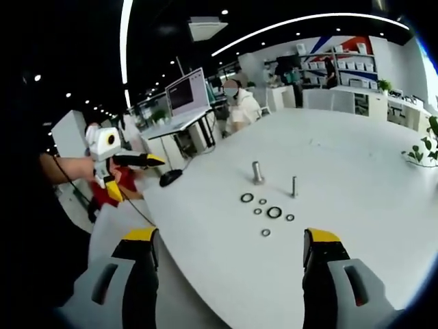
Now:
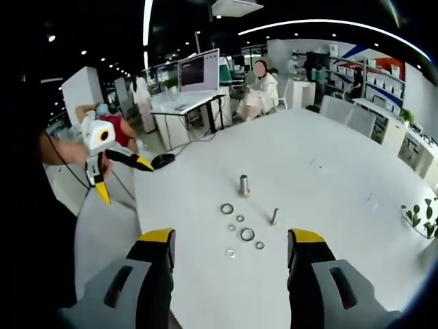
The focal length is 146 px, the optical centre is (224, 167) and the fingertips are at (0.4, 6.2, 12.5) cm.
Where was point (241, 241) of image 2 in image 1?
[271, 219]
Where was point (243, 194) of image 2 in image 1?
[259, 181]
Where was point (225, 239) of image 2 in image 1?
[254, 222]
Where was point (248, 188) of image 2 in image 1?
[261, 175]
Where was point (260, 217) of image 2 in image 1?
[281, 195]
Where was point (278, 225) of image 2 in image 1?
[299, 194]
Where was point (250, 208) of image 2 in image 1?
[269, 190]
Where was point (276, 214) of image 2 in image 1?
[294, 182]
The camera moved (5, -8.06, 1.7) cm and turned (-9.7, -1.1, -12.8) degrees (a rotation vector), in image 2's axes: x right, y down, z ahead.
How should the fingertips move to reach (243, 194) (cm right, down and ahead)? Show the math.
Match in image 1: (259, 181)
Lens distortion: small
Without the rotation = (259, 181) rotated by (9.7, 1.1, 12.8) degrees = (261, 164)
Parallax in y = 164 - 194 = -30 px
Pixels from centre = 164 - 167 = -3 px
Depth = (focal length * move down - pixels from centre * move ahead) / parallax = (146 * (-8.06) - (-3) * 1.7) / (-30) = (-1176.76 - (-5.1)) / (-30) = -1171.66 / (-30) = 39.1 cm
Right of the camera: about 5.4 cm
Down from the camera: about 7.3 cm
From the fingertips = (right, down, depth) - fingertips = (5.4, 7.3, 39.1) - (0.4, 6.2, 12.5) = (5.0, 1.1, 26.6) cm
Between the fingers? no
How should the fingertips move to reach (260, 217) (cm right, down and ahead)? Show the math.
Match in image 1: (281, 195)
Lens distortion: small
Without the rotation = (281, 195) rotated by (9.7, 1.1, 12.8) degrees = (278, 182)
Parallax in y = 182 - 217 = -35 px
Pixels from centre = 182 - 167 = 15 px
Depth = (focal length * move down - pixels from centre * move ahead) / parallax = (146 * (-8.06) - 15 * 1.7) / (-35) = (-1176.76 - 25.5) / (-35) = -1202.26 / (-35) = 34.4 cm
Right of the camera: about 9.1 cm
Down from the camera: about 12.5 cm
From the fingertips = (right, down, depth) - fingertips = (9.1, 12.5, 34.4) - (0.4, 6.2, 12.5) = (8.7, 6.3, 21.9) cm
Between the fingers? no
